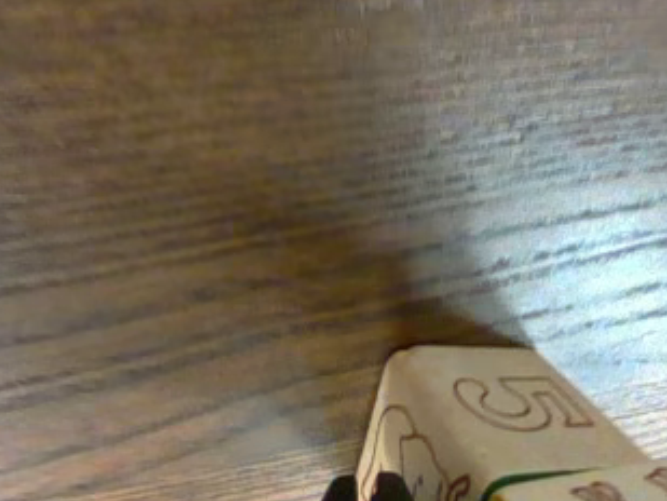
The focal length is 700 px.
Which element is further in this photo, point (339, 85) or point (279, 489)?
point (279, 489)

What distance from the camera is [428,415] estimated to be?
97 millimetres

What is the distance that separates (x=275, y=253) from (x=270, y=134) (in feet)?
0.055

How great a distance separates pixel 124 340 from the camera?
0.319ft

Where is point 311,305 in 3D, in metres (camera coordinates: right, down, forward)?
(-0.003, 0.008, 0.103)

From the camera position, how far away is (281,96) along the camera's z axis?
0.295ft

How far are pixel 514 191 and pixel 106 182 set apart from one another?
0.058 m

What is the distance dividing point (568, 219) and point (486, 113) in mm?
24

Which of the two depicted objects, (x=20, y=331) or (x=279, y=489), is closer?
(x=20, y=331)

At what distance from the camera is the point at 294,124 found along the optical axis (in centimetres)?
9.2

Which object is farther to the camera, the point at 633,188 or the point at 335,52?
the point at 633,188

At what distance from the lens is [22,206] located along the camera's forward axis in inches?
3.43

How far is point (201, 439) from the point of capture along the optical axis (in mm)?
107

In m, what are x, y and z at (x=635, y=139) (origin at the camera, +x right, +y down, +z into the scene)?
(0.047, -0.017, 0.107)

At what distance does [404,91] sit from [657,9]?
0.040 m

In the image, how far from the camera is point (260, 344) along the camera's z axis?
0.339 ft

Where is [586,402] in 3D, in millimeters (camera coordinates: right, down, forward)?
(38, 23, 103)

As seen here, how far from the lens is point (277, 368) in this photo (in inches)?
4.16

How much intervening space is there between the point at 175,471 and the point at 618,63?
0.297 feet

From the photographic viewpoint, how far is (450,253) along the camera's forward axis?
10.6cm

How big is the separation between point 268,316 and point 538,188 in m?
0.045
